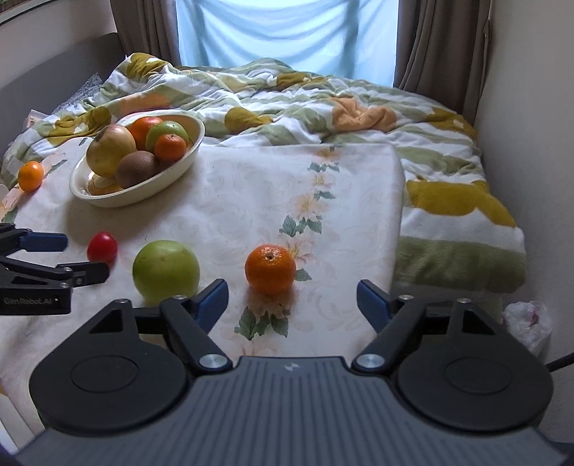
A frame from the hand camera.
Between the small red fruit at (102, 248) and the image centre, which has the larger pixel x-coordinate, the object or the centre?
Answer: The centre
Which thirds line could the small red fruit at (102, 248) reach without crossing the centre of the frame: left or right?
Answer: Left
